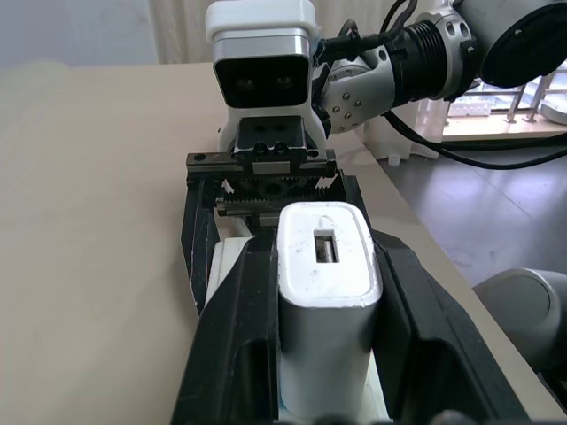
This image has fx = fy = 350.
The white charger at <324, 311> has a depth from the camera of 71 mm.
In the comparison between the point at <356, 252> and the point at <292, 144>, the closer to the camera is the point at <356, 252>.
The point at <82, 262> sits 211 mm from the camera.
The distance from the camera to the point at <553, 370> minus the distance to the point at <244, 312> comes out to 224 mm.
